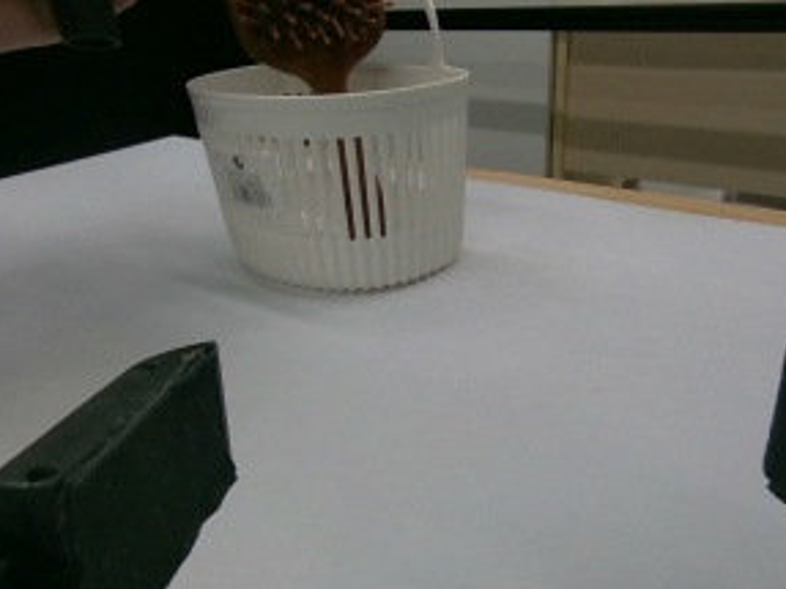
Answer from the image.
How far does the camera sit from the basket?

Its depth is about 0.287 m.

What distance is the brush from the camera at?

About 0.312 m.

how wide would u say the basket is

0.136 m, roughly.

